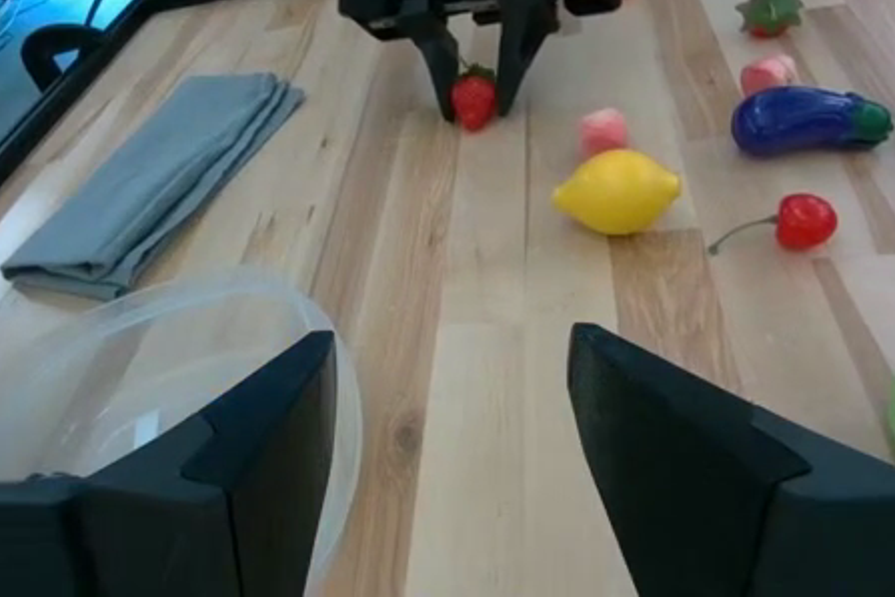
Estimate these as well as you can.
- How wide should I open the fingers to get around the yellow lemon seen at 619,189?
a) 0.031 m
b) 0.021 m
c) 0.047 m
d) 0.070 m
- c)
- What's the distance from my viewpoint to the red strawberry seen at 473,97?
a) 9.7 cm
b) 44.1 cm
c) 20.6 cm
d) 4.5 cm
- b)
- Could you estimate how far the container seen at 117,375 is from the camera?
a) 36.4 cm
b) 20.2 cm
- a)
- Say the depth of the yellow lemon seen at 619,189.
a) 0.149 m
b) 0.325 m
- b)
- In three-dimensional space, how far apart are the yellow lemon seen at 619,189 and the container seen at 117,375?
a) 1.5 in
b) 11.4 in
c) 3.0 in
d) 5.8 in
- b)
